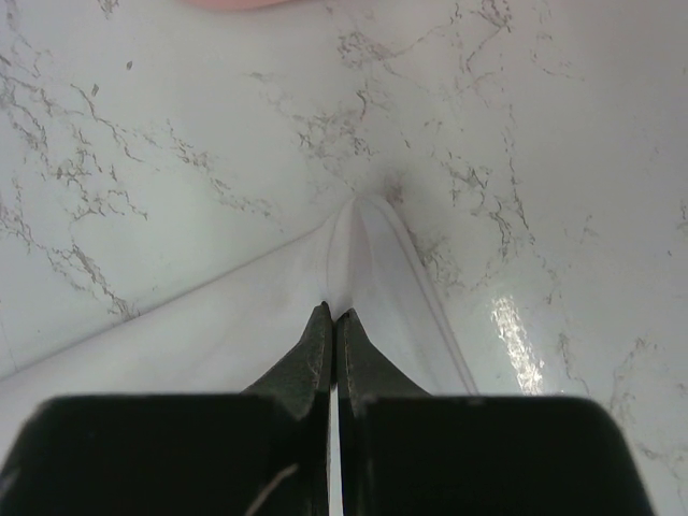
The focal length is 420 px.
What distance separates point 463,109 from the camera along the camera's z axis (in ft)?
0.65

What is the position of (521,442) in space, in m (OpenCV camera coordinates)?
(0.014, 0.014, 0.032)

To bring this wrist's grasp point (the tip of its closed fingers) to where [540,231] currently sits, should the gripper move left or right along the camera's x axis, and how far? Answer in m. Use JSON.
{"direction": "right", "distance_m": 0.093}

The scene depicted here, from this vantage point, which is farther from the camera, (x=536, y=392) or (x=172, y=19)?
(x=172, y=19)

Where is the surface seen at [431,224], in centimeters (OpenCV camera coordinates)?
(4.3, -1.7, 20.4)

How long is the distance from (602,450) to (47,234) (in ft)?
1.01

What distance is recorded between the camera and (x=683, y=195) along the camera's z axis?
0.18 metres

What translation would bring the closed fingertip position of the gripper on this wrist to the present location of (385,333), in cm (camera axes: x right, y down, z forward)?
(2.3, 1.6, 5.8)

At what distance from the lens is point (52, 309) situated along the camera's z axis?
26.1cm

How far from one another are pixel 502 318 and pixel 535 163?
7.3 centimetres

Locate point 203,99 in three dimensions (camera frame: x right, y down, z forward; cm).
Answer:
(-7.7, -8.8, 23.1)

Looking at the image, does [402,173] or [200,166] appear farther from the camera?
[200,166]

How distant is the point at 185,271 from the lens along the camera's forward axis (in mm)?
237

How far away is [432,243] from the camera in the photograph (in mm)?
204

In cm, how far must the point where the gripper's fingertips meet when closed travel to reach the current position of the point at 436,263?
7.5

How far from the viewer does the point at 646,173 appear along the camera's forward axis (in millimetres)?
181

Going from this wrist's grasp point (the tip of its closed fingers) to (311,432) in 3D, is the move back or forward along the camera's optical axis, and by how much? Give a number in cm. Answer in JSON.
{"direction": "back", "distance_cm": 10.3}

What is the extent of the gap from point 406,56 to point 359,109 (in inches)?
1.32

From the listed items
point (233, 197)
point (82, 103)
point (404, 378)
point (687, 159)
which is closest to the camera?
point (404, 378)

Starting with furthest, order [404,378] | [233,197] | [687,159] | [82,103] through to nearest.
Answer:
[82,103] → [233,197] → [687,159] → [404,378]

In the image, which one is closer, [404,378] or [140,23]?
[404,378]

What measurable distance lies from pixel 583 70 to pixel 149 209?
0.763 ft

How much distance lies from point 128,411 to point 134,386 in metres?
0.25

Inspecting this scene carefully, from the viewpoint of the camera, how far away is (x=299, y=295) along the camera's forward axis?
220mm

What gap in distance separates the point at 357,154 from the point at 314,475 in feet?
0.57

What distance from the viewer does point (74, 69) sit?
0.25 meters

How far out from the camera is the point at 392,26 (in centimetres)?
20.5
